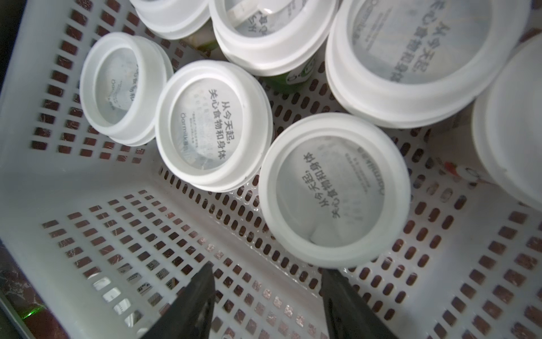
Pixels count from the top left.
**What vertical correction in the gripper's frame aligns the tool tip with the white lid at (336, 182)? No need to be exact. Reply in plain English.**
The gripper's vertical error to the white lid at (336, 182), expressed in its own frame, is 4 centimetres up.

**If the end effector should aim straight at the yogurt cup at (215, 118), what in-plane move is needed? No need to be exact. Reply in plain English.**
Aligning the claw with the yogurt cup at (215, 118) in the gripper frame takes 3 centimetres left and 6 centimetres up.

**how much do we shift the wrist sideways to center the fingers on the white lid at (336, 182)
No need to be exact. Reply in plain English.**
Seen from the wrist camera, the white lid at (336, 182) is offset from the fingertips by 3 centimetres right.

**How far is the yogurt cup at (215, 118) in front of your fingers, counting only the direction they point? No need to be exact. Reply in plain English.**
For the fingertips to be even with the yogurt cup at (215, 118), the arm must advance 5 centimetres.

